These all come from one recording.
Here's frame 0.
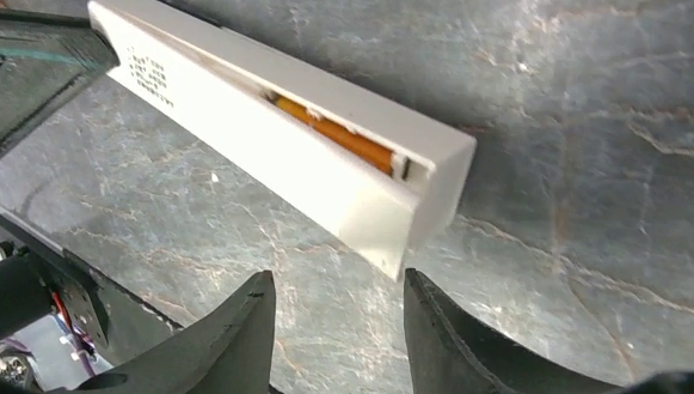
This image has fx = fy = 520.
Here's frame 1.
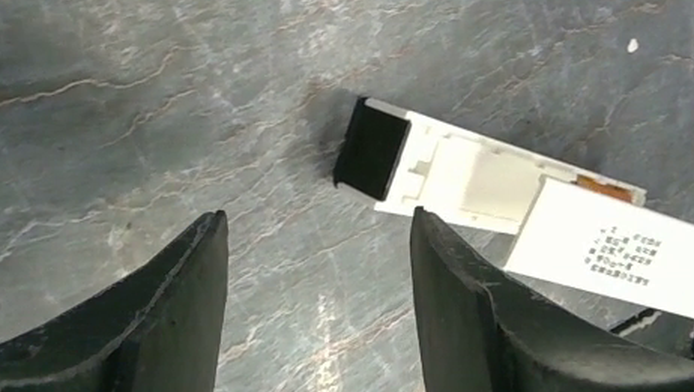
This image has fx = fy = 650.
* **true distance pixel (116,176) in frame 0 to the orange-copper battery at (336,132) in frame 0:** 0.206m.
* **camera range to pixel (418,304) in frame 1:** 0.137m.
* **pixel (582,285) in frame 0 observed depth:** 0.137m.
